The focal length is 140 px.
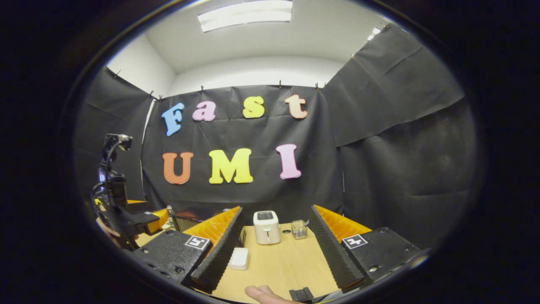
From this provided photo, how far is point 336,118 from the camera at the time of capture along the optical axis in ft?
3.636

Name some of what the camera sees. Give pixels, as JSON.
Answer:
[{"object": "small white ribbed block", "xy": [239, 258]}]

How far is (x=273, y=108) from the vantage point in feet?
3.950

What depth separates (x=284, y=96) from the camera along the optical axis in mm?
1247

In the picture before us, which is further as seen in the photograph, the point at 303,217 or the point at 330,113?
the point at 330,113

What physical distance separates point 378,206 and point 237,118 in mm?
1364

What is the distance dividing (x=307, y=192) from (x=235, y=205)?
0.587m

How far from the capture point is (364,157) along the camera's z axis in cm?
80.2

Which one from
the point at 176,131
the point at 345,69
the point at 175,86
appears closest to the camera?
the point at 345,69

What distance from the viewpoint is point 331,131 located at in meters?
1.171

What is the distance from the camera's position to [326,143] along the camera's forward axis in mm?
1140

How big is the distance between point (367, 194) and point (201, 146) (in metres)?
1.383

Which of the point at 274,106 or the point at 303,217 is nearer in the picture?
the point at 303,217

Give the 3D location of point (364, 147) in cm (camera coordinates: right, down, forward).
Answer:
(65.4, -5.7, 79.6)

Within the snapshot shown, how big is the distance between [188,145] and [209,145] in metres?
0.210

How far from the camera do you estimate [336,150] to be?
1.126 metres

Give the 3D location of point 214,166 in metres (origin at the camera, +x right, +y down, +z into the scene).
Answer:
(-0.466, 0.105, 1.034)

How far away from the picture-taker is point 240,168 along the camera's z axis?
41.30 inches
